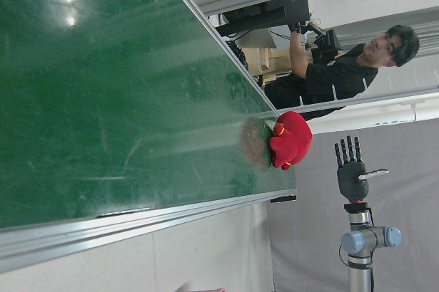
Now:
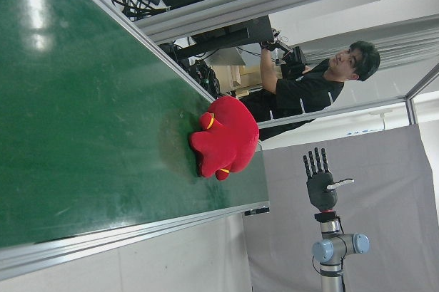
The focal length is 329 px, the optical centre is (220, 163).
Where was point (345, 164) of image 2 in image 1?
[377, 155]
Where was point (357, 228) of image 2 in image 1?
[386, 221]
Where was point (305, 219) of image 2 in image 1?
[332, 209]
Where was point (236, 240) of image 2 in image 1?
[260, 227]
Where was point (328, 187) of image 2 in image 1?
[359, 177]
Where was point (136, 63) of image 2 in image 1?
[186, 33]
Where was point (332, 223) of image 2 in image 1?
[363, 214]
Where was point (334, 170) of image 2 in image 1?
[366, 160]
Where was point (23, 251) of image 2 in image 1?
[85, 226]
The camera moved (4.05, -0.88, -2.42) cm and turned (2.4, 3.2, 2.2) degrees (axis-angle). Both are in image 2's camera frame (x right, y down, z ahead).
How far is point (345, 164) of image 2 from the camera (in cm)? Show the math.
Same point in image 1: (377, 155)
Lens distortion: small
Corrected for the turn = (377, 155) rotated by (-2.4, -3.2, -2.2) degrees = (355, 163)
Disparity in x = 355 - 345 = 10 px
Pixels from centre = 355 - 220 = 135 px
Depth = (focal length · move right - pixels from centre · move ahead) / disparity = (329 · 4.05 - 135 · (-2.42)) / 10 = (1332.45 - (-326.7)) / 10 = 1659.15 / 10 = 165.9 cm
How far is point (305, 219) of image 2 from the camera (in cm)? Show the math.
Same point in image 1: (332, 209)
Lens distortion: small
Corrected for the turn = (332, 209) rotated by (-2.4, -3.2, -2.2) degrees = (314, 218)
Disparity in x = 314 - 305 = 9 px, too small to triangulate
Depth ≈ 174.6 cm
